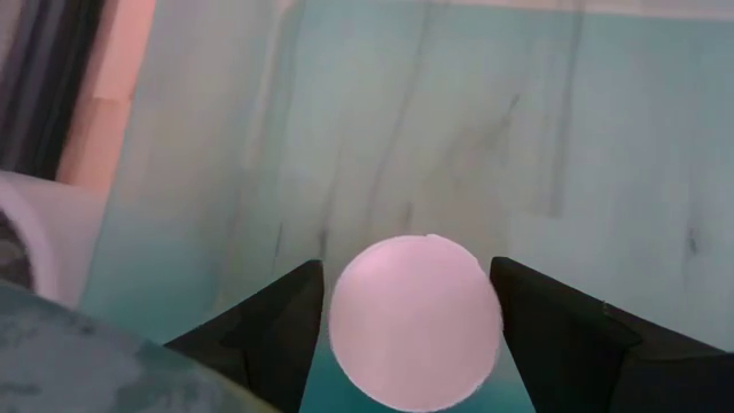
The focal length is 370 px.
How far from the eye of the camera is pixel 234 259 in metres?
0.176

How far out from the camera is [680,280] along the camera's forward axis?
15.1 centimetres

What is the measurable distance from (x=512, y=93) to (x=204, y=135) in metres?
0.150

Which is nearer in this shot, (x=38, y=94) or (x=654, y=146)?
(x=654, y=146)

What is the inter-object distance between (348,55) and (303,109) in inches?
1.37

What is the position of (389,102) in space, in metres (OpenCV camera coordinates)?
(0.009, -0.051, 0.177)

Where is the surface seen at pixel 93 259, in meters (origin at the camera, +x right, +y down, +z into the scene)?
(-0.140, 0.025, 0.185)

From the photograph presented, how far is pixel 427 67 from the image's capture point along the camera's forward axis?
177mm

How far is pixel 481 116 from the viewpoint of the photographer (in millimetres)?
171

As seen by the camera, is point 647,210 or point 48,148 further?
point 48,148

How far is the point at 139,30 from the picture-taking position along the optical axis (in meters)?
0.200

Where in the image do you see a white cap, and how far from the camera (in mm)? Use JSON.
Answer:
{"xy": [415, 321], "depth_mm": 96}

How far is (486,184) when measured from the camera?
16.6 cm

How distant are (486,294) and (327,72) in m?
0.137

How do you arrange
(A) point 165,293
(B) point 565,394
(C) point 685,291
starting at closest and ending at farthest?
(B) point 565,394 < (C) point 685,291 < (A) point 165,293

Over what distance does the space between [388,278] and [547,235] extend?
96 mm

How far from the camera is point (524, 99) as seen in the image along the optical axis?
0.169 m

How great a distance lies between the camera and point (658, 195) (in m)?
0.156
